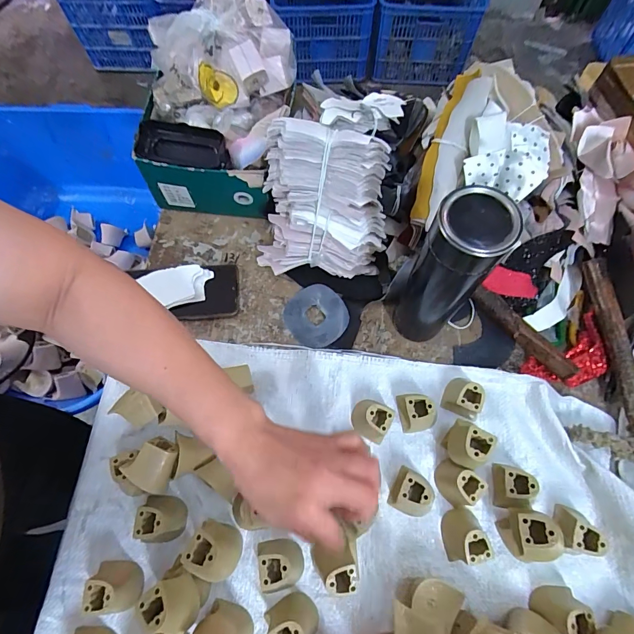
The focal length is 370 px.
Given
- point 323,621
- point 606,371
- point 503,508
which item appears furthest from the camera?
point 606,371

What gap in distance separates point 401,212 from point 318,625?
18.86 inches

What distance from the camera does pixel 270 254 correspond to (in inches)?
19.93

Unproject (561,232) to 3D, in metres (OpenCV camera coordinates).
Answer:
(0.300, -0.104, 0.454)

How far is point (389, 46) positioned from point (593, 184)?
1563 mm

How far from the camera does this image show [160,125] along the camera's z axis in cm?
47.5

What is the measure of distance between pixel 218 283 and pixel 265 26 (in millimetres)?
345

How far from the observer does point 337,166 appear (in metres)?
0.399

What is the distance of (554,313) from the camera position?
18.73 inches

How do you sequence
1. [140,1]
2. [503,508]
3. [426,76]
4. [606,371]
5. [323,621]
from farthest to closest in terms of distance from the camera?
[426,76], [140,1], [606,371], [503,508], [323,621]

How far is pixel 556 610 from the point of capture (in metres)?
0.355

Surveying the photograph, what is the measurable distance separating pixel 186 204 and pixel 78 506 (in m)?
0.396

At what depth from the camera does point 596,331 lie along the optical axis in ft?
1.504

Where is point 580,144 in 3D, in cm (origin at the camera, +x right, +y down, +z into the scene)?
(32.2, -21.1, 45.4)

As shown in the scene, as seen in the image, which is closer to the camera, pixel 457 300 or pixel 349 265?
pixel 457 300

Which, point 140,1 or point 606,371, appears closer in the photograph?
point 606,371

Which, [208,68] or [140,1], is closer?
[208,68]

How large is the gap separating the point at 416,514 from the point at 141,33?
6.232 feet

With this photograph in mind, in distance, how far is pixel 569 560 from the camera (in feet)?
1.267

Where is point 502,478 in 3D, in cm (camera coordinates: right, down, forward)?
(20.1, 17.5, 40.0)

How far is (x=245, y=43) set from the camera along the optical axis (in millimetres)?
459

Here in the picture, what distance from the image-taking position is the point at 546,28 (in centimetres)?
202.6

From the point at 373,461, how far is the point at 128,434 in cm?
29.5
